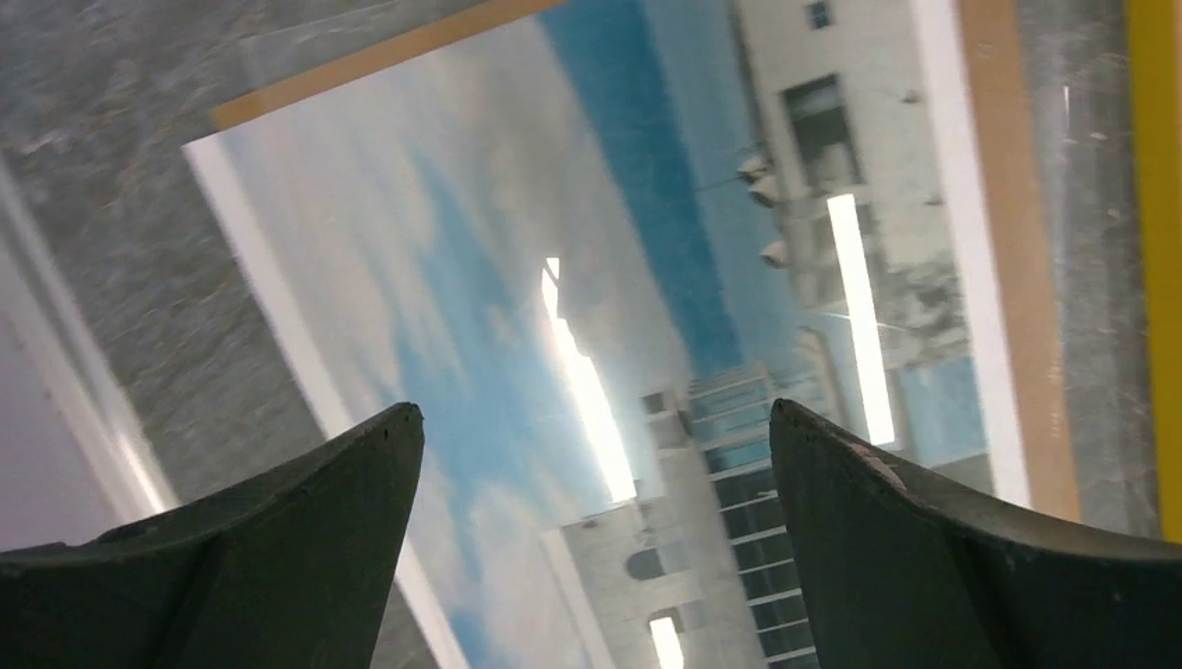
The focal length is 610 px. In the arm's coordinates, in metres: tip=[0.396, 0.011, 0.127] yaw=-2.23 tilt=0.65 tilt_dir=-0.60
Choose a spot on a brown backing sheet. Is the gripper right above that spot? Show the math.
Brown backing sheet: at (1016, 278)
Spot straight below the gripper: (607, 318)
Error right in the picture ≈ 0.171 m
Error up in the picture ≈ 0.016 m
Picture right, in the arm's axes = (cos(yaw), sin(yaw)) = (cos(-2.23), sin(-2.23)) = (-0.612, -0.790)
Picture up, in the arm's axes = (-sin(yaw), cos(yaw)) = (0.790, -0.612)
Move = error right × picture right + error up × picture up = 0.171 × (-0.612, -0.790) + 0.016 × (0.790, -0.612) = (-0.092, -0.145) m
Goal = tip + move = (0.396, 0.011) + (-0.092, -0.145) = (0.304, -0.134) m
Distance to move = √((-0.092)² + (-0.145)²) = 0.172 m
Lined up (within 0.02 m)? 0.172 ≥ 0.02, so no
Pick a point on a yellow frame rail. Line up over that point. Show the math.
Yellow frame rail: at (1154, 209)
Spot straight below the gripper: (607, 318)
Error right in the picture ≈ 0.220 m
Error up in the picture ≈ 0.044 m
Picture right, in the arm's axes = (cos(yaw), sin(yaw)) = (cos(-2.23), sin(-2.23)) = (-0.612, -0.790)
Picture up, in the arm's axes = (-sin(yaw), cos(yaw)) = (0.790, -0.612)
Move = error right × picture right + error up × picture up = 0.220 × (-0.612, -0.790) + 0.044 × (0.790, -0.612) = (-0.100, -0.201) m
Goal = tip + move = (0.396, 0.011) + (-0.100, -0.201) = (0.296, -0.190) m
Distance to move = √((-0.100)² + (-0.201)²) = 0.225 m
Lined up before moving (within 0.02 m)? 0.225 ≥ 0.02, so no
